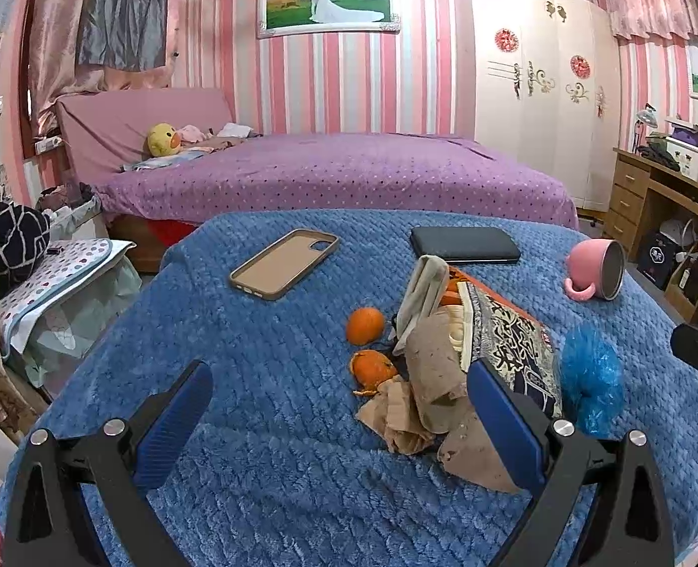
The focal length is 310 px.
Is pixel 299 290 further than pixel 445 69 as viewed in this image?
No

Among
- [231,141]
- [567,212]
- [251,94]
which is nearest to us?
[567,212]

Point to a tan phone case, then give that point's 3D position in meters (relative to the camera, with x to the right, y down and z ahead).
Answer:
(284, 262), at (-0.078, -0.025, 0.375)

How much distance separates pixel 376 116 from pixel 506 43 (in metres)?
1.397

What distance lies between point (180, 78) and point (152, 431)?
2.773 metres

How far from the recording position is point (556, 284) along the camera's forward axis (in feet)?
1.142

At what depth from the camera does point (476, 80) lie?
182.0 centimetres

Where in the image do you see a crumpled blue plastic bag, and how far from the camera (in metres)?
[592, 378], 0.158 metres

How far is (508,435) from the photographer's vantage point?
75mm

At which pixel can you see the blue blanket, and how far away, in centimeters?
(248, 459), 16.4 centimeters

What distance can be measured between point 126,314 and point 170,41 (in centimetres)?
229.8

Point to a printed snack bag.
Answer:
(509, 337)

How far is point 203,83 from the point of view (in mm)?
2209

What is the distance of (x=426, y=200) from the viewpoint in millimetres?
996

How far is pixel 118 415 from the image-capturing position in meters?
0.173

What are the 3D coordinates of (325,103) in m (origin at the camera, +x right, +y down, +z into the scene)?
(-0.210, -1.667, 2.545)

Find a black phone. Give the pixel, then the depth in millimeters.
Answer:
[464, 245], 398 millimeters

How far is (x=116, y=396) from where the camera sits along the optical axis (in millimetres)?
188

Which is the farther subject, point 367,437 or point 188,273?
point 188,273

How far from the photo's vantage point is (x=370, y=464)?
168 millimetres

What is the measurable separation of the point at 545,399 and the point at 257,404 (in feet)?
0.666

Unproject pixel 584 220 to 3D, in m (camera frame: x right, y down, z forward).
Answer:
(2.089, -0.541, 2.130)
